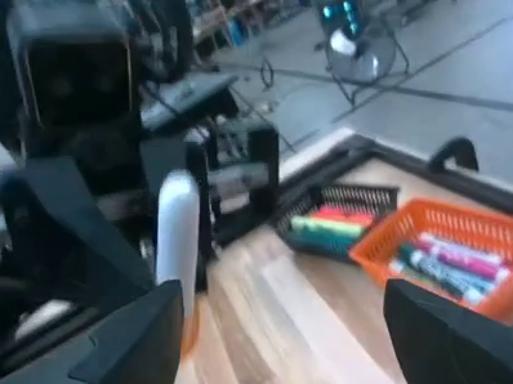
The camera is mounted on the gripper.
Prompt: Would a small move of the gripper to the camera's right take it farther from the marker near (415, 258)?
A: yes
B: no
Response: B: no

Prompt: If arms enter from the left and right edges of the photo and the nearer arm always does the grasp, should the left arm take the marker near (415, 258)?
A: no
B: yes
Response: A: no

